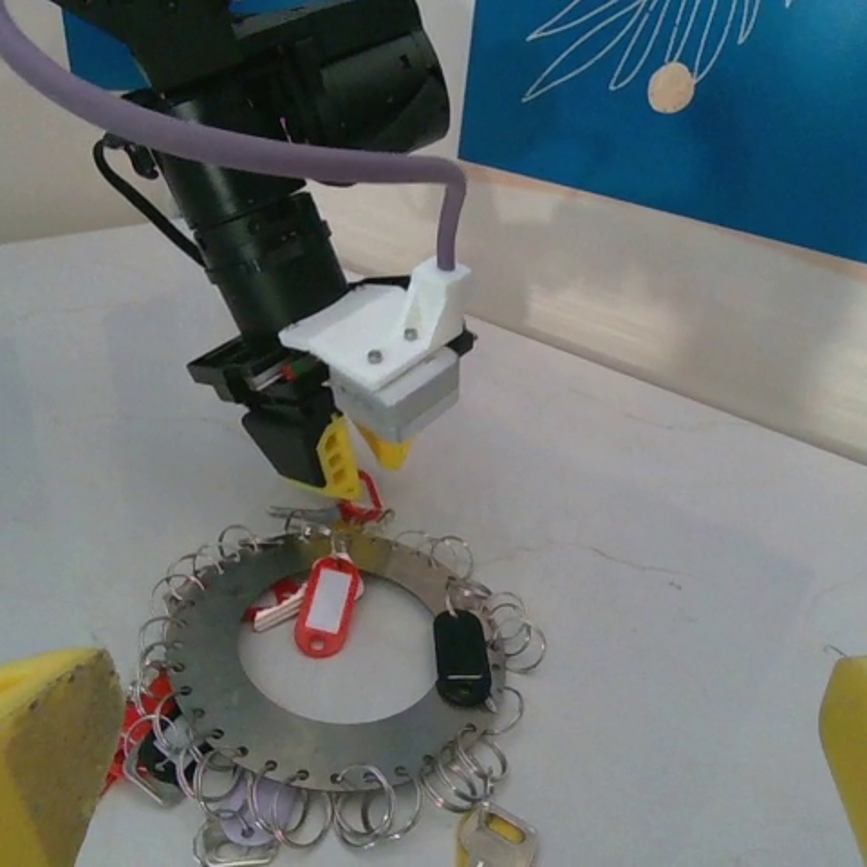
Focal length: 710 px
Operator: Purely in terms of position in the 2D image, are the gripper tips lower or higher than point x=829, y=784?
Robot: Higher.
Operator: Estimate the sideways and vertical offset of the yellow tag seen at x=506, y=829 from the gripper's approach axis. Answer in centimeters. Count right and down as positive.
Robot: [+1.4, +15.9]
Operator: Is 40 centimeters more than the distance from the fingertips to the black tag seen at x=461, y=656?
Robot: Yep.
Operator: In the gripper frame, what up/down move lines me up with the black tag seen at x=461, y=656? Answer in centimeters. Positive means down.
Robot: +14.3
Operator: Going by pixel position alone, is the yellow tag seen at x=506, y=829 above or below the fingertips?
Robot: Below.
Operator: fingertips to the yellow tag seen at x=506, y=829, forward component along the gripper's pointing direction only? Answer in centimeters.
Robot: 8.7
